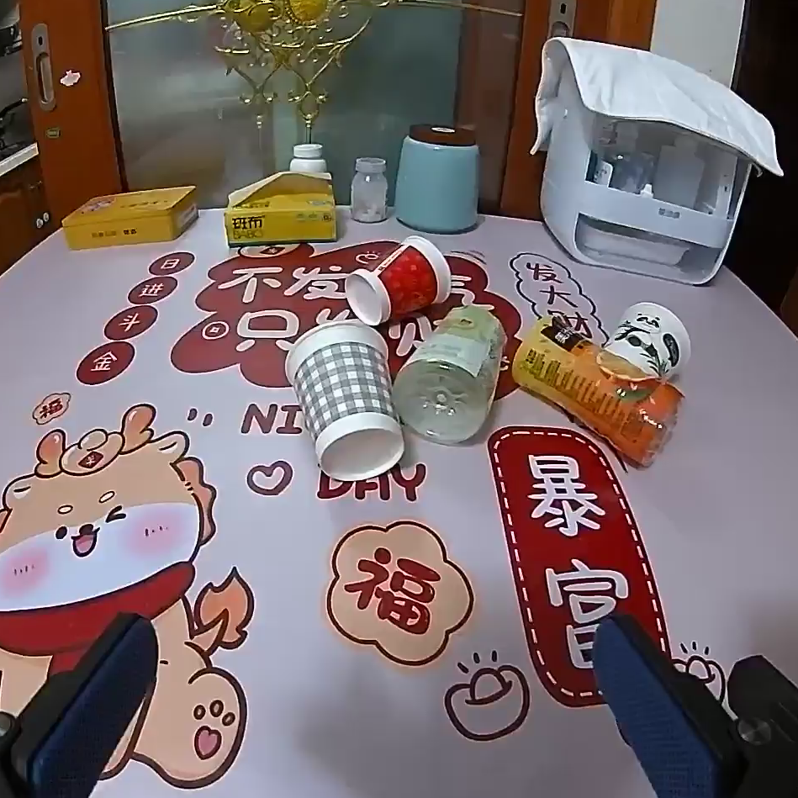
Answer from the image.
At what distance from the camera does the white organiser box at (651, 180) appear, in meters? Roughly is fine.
0.51 meters.
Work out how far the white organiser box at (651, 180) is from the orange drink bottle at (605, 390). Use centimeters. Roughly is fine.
41 centimeters.
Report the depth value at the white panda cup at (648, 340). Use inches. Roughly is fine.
15 inches.
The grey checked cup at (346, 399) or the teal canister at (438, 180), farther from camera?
The teal canister.
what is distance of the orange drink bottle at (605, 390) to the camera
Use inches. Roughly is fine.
13 inches.
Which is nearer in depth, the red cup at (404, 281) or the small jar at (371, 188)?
The red cup.
